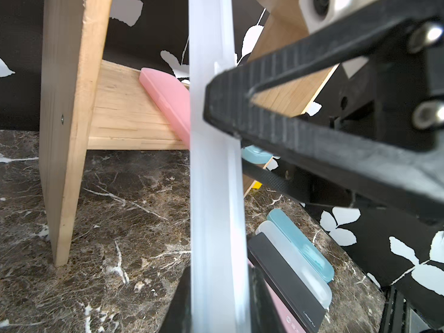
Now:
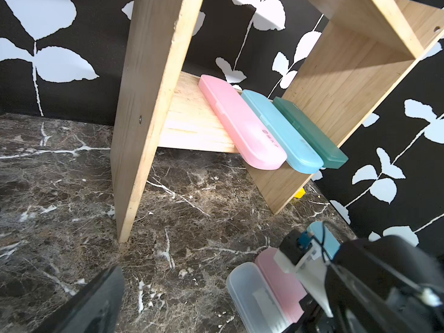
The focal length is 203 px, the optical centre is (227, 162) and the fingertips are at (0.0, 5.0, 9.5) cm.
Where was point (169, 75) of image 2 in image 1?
[88, 63]
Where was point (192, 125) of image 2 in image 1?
[130, 122]
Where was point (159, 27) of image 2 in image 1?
[70, 5]
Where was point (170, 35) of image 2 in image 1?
[81, 14]
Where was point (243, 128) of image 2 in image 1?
[188, 121]
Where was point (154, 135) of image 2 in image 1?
[79, 136]
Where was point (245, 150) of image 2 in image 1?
[191, 143]
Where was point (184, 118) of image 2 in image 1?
[121, 115]
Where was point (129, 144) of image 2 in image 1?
[54, 150]
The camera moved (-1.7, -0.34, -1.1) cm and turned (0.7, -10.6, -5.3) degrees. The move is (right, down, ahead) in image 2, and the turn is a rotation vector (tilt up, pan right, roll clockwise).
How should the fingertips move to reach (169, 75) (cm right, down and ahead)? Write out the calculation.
Match in image 1: (88, 63)
Lens distortion: small
With the camera's turn undone = (88, 63) rotated by (-0.7, 10.6, 5.3) degrees = (146, 66)
Disparity in x = 146 − 169 = -23 px
Pixels from centre = 146 − 227 = -81 px
Depth = (focal length × move right − pixels from centre × move ahead) ÷ disparity = (203 × (-1.7) − (-81) × (-1.1)) ÷ (-23) = (-345.1 − 89.1) ÷ (-23) = -434.2 ÷ (-23) = 18.9 cm
Right of the camera ≈ -5.4 cm
Down from the camera ≈ -7.5 cm
Offset = (right, down, depth) − fingertips = (-5.4, -7.5, 18.9) − (0.0, 5.0, 9.5) = (-5.4, -12.5, 9.4) cm
Between the fingers? no
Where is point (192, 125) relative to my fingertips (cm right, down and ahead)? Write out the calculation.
Match in image 1: (130, 122)
Lens distortion: small
With the camera's turn undone = (130, 122) rotated by (-0.7, 10.6, 5.3) degrees = (177, 121)
Disparity in x = 177 − 192 = -15 px
Pixels from centre = 177 − 227 = -50 px
Depth = (focal length × move right − pixels from centre × move ahead) ÷ disparity = (203 × (-1.7) − (-50) × (-1.1)) ÷ (-15) = (-345.1 − 55) ÷ (-15) = -400.1 ÷ (-15) = 26.7 cm
Right of the camera ≈ -4.7 cm
Down from the camera ≈ -4.5 cm
Offset = (right, down, depth) − fingertips = (-4.7, -4.5, 26.7) − (0.0, 5.0, 9.5) = (-4.7, -9.5, 17.2) cm
Between the fingers? no
